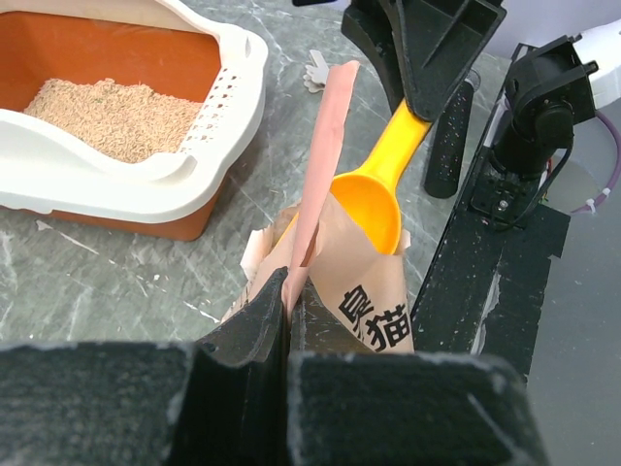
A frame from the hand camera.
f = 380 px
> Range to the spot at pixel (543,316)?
15.2 in, roughly.
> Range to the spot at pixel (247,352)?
2.9 in, roughly.
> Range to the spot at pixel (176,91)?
20.9 in, roughly.
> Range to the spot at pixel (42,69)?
21.2 in, roughly.
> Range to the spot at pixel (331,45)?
25.3 in, roughly.
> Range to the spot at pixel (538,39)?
24.8 in, roughly.
